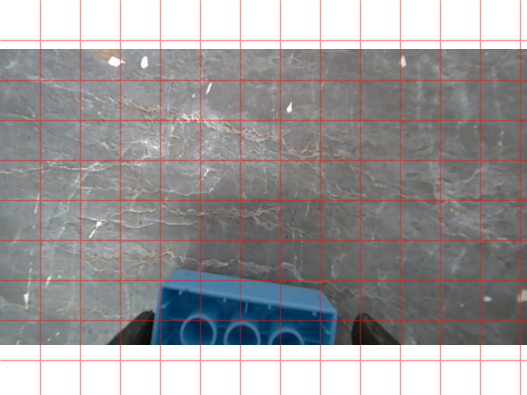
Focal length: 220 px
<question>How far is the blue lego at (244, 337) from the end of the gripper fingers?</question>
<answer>8 millimeters</answer>
